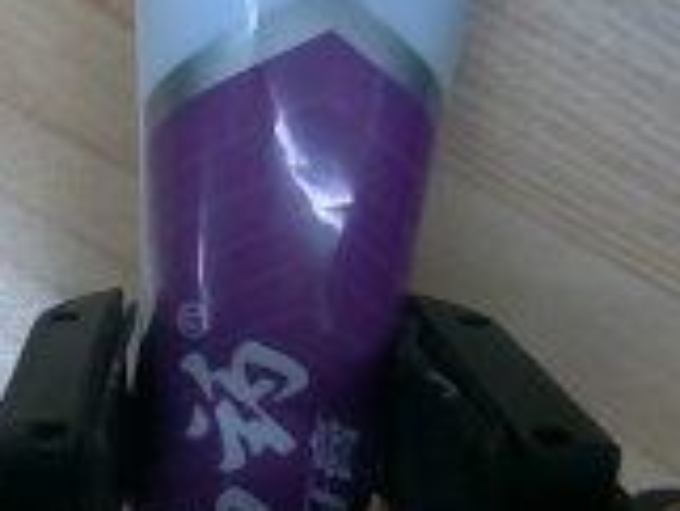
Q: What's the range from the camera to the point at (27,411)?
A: Its depth is about 71 millimeters.
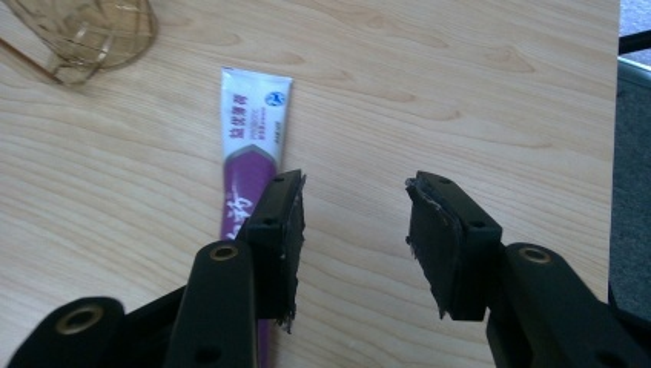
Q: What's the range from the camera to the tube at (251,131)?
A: Its depth is about 194 millimeters.
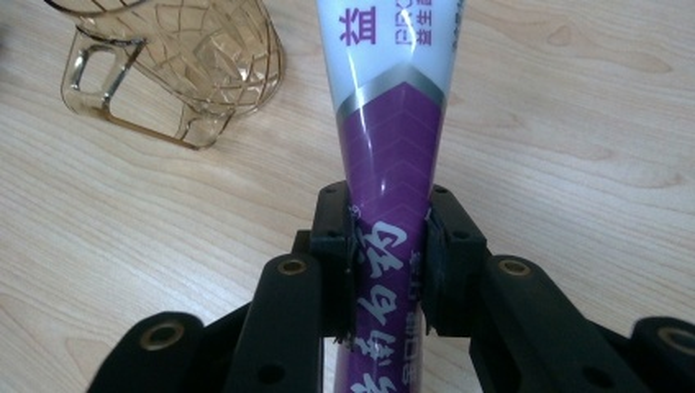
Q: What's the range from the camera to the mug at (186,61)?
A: Its depth is about 158 millimeters.
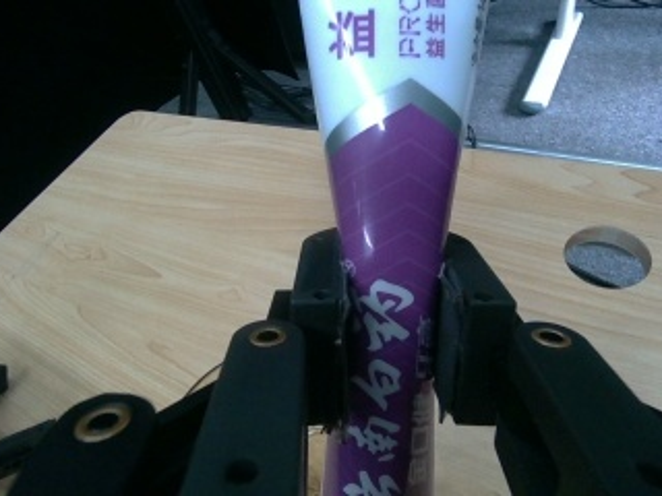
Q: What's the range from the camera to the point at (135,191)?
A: Its depth is about 469 millimeters.
